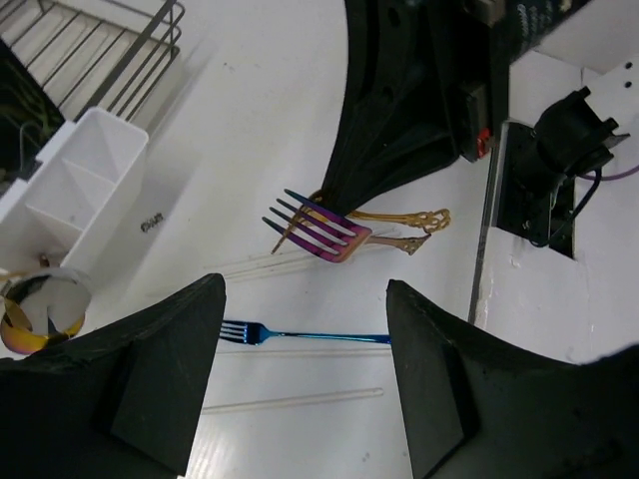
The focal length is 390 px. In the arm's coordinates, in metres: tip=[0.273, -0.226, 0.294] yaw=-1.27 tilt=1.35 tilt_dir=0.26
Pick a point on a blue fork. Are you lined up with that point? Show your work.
Blue fork: at (310, 337)
Spot straight below the gripper: (270, 382)
Gap right in the image ≈ 0.040 m
Gap up in the image ≈ 0.047 m
Image right, in the arm's axes = (cos(yaw), sin(yaw)) = (cos(-1.27), sin(-1.27)) = (0.296, -0.955)
Image up, in the arm's axes = (-sin(yaw), cos(yaw)) = (0.955, 0.296)
Move = gap right * image right + gap up * image up = 0.040 * (0.296, -0.955) + 0.047 * (0.955, 0.296) = (0.057, -0.024) m
New position = tip + move = (0.273, -0.226) + (0.057, -0.024) = (0.330, -0.250) m
Length of the move = sqrt(0.057^2 + (-0.024)^2) = 0.062 m
Lined up (within 0.02 m)? 0.062 >= 0.02, so no
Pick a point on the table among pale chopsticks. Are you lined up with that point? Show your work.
Table among pale chopsticks: at (290, 401)
Spot straight below the gripper: (270, 382)
Gap right in the image ≈ 0.021 m
Gap up in the image ≈ -0.018 m
Image right, in the arm's axes = (cos(yaw), sin(yaw)) = (cos(-1.27), sin(-1.27)) = (0.296, -0.955)
Image up, in the arm's axes = (-sin(yaw), cos(yaw)) = (0.955, 0.296)
Move = gap right * image right + gap up * image up = 0.021 * (0.296, -0.955) + (-0.018) * (0.955, 0.296) = (-0.011, -0.025) m
New position = tip + move = (0.273, -0.226) + (-0.011, -0.025) = (0.262, -0.251) m
Length of the move = sqrt((-0.011)^2 + (-0.025)^2) = 0.027 m
Lined up (within 0.02 m)? 0.027 >= 0.02, so no
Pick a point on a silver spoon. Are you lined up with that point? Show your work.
Silver spoon: at (40, 311)
Spot straight below the gripper: (270, 382)
Gap right in the image ≈ -0.134 m
Gap up in the image ≈ 0.009 m
Image right, in the arm's axes = (cos(yaw), sin(yaw)) = (cos(-1.27), sin(-1.27)) = (0.296, -0.955)
Image up, in the arm's axes = (-sin(yaw), cos(yaw)) = (0.955, 0.296)
Move = gap right * image right + gap up * image up = -0.134 * (0.296, -0.955) + 0.009 * (0.955, 0.296) = (-0.031, 0.131) m
New position = tip + move = (0.273, -0.226) + (-0.031, 0.131) = (0.242, -0.095) m
Length of the move = sqrt((-0.031)^2 + 0.131^2) = 0.135 m
Lined up (within 0.02 m)? 0.135 >= 0.02, so no
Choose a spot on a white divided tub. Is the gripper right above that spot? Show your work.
White divided tub: at (68, 195)
Spot straight below the gripper: (270, 382)
Gap right in the image ≈ -0.180 m
Gap up in the image ≈ 0.127 m
Image right, in the arm's axes = (cos(yaw), sin(yaw)) = (cos(-1.27), sin(-1.27)) = (0.296, -0.955)
Image up, in the arm's axes = (-sin(yaw), cos(yaw)) = (0.955, 0.296)
Move = gap right * image right + gap up * image up = -0.180 * (0.296, -0.955) + 0.127 * (0.955, 0.296) = (0.068, 0.209) m
New position = tip + move = (0.273, -0.226) + (0.068, 0.209) = (0.341, -0.017) m
Length of the move = sqrt(0.068^2 + 0.209^2) = 0.220 m
Lined up (within 0.02 m)? 0.220 >= 0.02, so no
